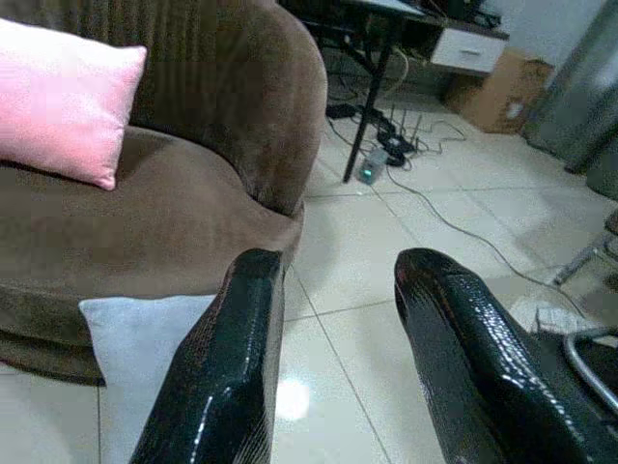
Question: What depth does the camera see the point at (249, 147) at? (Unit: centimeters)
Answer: Around 83.1 cm.

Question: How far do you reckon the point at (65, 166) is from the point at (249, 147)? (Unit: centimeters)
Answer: Around 34.1 cm.

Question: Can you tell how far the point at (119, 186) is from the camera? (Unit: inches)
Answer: Around 29.1 in.

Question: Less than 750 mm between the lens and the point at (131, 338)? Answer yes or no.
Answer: Yes.

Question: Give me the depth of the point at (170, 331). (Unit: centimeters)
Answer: Around 58.9 cm.

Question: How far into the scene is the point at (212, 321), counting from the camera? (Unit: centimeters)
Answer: Around 6.7 cm.

